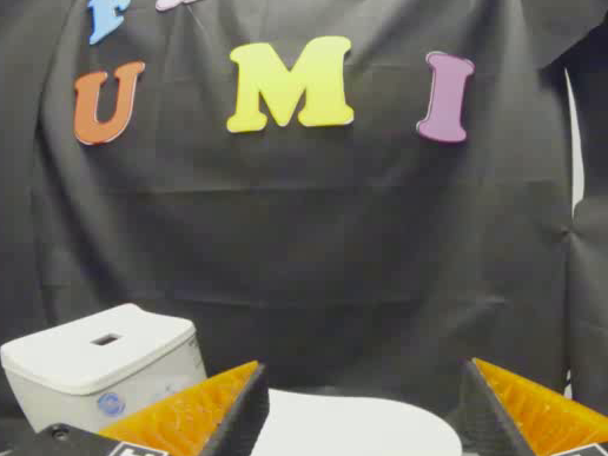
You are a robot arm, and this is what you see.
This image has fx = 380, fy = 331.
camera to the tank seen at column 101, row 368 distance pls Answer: 453 mm
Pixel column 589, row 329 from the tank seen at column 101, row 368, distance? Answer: 1014 mm
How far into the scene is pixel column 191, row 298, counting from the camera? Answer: 1259 mm
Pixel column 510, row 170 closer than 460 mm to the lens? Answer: No
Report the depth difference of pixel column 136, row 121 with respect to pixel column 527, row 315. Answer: 260 mm
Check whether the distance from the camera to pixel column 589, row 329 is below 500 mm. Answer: No
